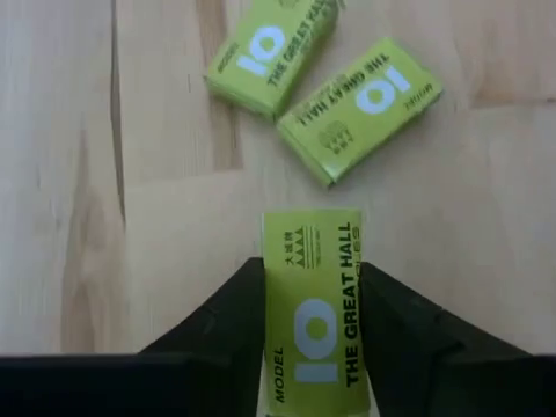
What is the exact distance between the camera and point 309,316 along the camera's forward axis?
97 millimetres

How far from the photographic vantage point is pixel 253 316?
77 mm

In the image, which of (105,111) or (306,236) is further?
(105,111)

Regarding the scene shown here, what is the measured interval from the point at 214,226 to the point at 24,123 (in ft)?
0.282

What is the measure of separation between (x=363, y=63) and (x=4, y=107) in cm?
14.1

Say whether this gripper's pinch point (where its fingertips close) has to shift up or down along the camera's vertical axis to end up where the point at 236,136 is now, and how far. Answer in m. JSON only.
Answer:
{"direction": "up", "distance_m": 0.048}

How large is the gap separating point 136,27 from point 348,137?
100 millimetres

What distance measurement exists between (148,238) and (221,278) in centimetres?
3.1

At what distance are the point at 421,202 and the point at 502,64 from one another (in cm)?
6.9

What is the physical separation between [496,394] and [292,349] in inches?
2.27

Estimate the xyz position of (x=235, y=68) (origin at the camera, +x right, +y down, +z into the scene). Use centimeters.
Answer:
(-1.5, -5.0, 13.5)

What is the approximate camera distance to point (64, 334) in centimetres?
13.2

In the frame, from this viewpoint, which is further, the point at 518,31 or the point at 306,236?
the point at 518,31

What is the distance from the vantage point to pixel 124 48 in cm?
15.2

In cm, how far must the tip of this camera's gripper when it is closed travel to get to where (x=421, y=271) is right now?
5.1

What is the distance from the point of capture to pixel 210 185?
0.142 metres

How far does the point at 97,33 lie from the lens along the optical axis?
15.4 centimetres

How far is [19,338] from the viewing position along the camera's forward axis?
5.16 inches

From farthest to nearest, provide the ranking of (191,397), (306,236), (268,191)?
(268,191)
(306,236)
(191,397)

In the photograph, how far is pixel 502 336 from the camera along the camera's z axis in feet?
0.438

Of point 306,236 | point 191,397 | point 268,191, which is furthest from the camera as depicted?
point 268,191

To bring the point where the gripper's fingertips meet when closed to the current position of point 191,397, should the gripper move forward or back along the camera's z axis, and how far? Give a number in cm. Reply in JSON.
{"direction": "back", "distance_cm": 6.8}

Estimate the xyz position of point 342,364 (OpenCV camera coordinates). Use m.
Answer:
(0.016, 0.040, 0.096)

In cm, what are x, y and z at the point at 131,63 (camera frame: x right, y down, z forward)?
(-5.9, -5.9, 15.1)

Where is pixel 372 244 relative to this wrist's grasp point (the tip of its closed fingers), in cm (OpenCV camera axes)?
(2.5, -0.7, 3.0)

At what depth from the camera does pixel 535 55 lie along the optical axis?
0.505 ft
